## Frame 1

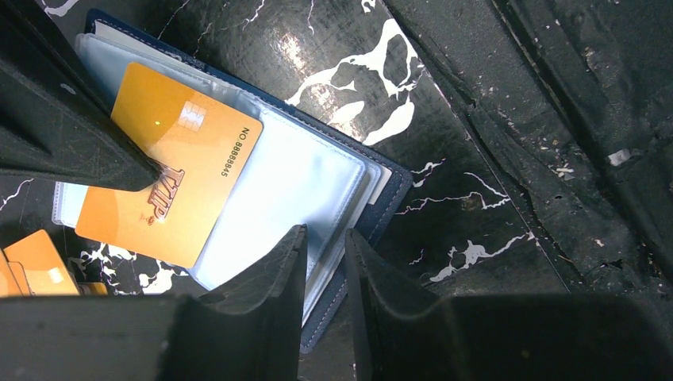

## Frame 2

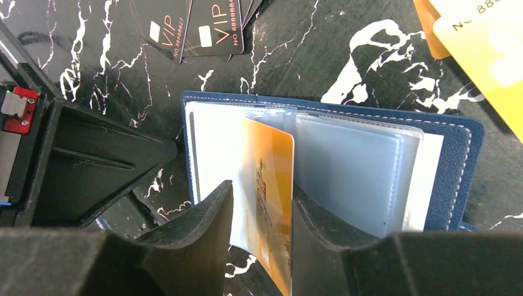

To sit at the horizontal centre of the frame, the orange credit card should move left.
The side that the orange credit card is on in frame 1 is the left.
